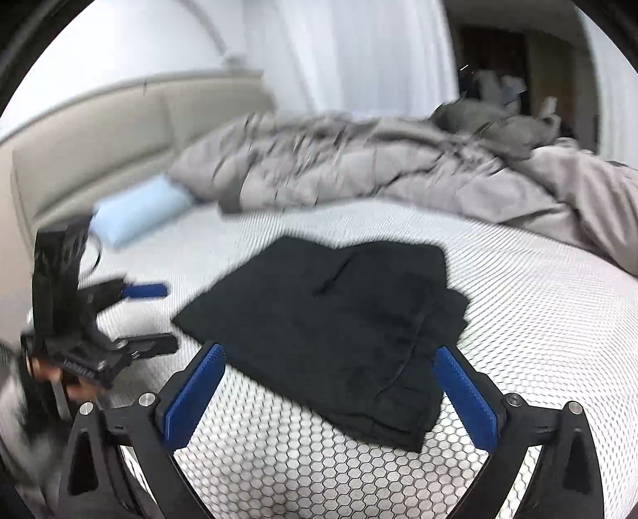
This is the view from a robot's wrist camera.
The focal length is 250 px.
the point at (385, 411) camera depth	15.6 cm
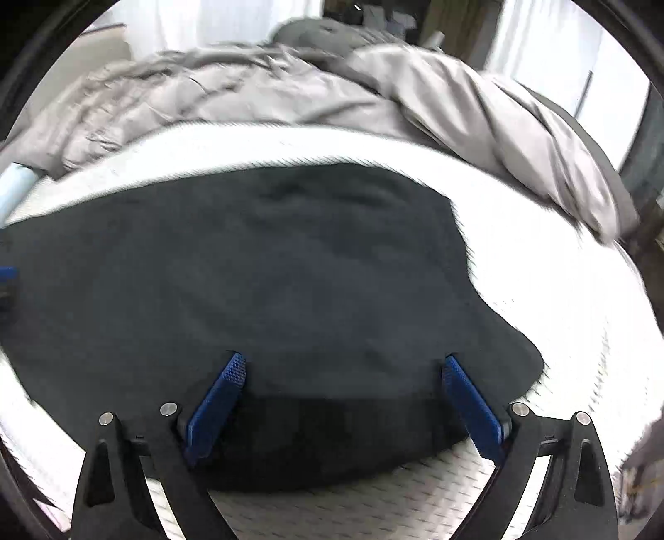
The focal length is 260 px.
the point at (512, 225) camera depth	25.1 cm
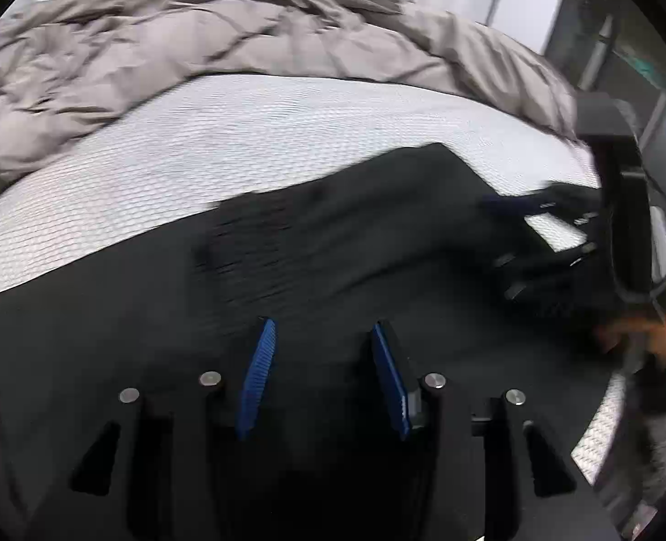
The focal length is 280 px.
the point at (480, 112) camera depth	43.2 cm
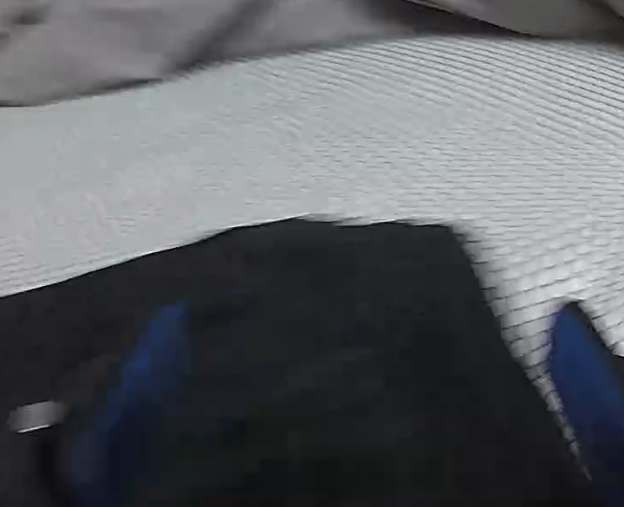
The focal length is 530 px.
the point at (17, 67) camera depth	45.6 cm
